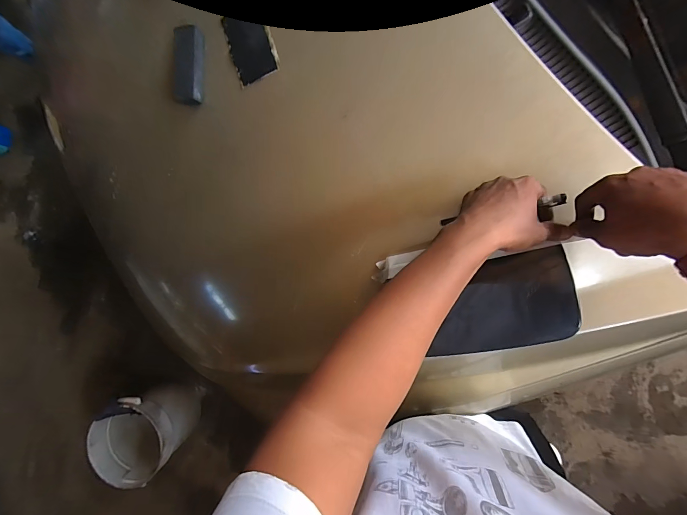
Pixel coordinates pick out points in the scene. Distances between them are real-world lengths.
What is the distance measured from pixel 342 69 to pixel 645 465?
5.782 ft

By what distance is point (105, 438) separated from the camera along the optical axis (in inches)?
47.98

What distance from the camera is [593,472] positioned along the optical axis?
47.17 inches

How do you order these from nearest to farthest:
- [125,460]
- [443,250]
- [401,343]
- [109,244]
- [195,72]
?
[401,343], [443,250], [195,72], [109,244], [125,460]

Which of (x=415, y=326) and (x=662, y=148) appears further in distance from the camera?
(x=662, y=148)

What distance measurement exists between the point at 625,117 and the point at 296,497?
540 millimetres

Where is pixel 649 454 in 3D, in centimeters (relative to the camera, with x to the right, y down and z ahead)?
(118.9, 76.5, 121.1)

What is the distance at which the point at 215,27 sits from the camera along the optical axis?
1.626 feet

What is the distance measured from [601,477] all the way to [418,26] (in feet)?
5.41

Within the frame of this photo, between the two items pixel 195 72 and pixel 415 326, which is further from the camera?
pixel 195 72

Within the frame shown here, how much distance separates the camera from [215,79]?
505mm

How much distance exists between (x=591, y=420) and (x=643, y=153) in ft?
4.34

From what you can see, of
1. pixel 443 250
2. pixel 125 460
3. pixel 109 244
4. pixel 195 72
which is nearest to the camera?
pixel 443 250

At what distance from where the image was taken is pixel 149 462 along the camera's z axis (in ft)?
3.88

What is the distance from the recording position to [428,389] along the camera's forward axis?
53.8cm

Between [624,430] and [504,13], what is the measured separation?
1591 mm

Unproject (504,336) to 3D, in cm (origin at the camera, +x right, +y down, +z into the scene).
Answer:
(28.8, 14.2, 55.7)

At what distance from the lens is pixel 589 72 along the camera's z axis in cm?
38.9

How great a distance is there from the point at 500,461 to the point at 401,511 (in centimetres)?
15.1

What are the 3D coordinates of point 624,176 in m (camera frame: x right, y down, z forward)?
(0.282, -0.081, 0.312)

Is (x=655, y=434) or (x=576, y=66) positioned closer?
(x=576, y=66)

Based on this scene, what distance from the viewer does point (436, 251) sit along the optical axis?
31.2cm

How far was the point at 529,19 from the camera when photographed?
0.40m
